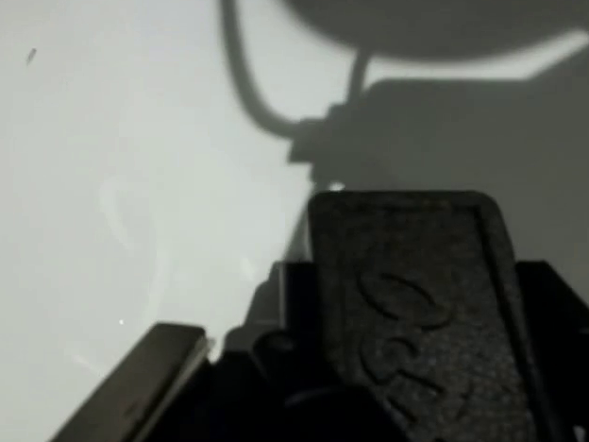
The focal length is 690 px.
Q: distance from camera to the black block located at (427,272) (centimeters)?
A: Approx. 15.2 cm.
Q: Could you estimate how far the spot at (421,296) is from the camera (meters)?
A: Approx. 0.149 m.
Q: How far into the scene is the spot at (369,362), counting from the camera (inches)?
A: Approx. 5.3 in.
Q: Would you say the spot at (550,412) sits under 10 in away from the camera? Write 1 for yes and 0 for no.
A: 1
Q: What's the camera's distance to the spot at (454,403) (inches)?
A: Approx. 5.1 in.
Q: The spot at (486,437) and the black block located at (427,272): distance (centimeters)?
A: Approx. 3.9 cm.
